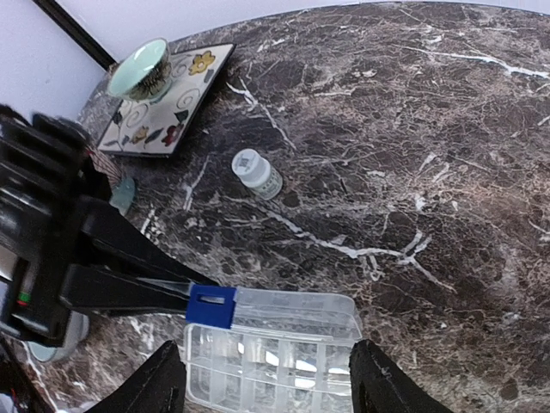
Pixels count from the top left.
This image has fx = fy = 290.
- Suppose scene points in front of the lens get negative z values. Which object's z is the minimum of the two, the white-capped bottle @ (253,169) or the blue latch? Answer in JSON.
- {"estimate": "the white-capped bottle"}
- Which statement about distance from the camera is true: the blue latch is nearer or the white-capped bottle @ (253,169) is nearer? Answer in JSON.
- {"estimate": "the blue latch is nearer"}
